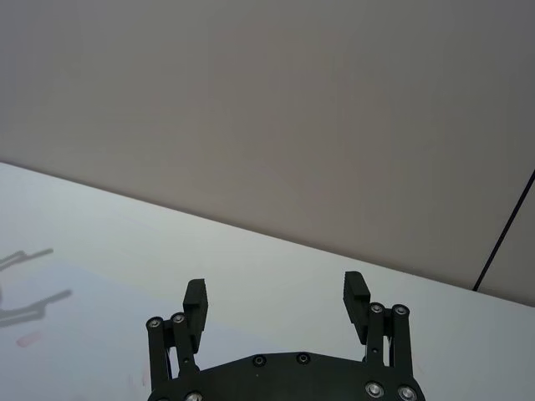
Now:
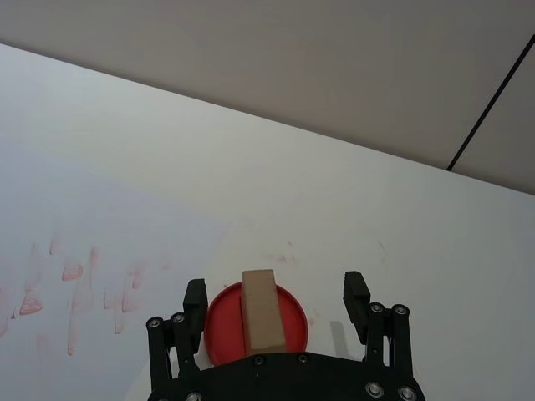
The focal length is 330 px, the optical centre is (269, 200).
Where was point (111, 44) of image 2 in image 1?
[174, 187]
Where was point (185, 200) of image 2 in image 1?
[240, 330]
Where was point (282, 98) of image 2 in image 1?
[315, 230]
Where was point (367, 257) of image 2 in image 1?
hidden
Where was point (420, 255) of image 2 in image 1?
[454, 382]
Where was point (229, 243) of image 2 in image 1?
hidden
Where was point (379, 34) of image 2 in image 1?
[394, 186]
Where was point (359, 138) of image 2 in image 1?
[385, 263]
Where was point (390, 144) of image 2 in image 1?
[413, 269]
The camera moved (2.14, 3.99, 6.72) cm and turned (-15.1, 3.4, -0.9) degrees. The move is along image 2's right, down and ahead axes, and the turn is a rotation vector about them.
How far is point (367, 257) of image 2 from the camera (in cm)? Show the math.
Same point in image 1: hidden, so can't triangulate
Depth by eye: about 26.9 cm
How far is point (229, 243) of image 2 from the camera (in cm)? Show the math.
Same point in image 1: hidden, so can't triangulate
Depth by eye: about 25.6 cm
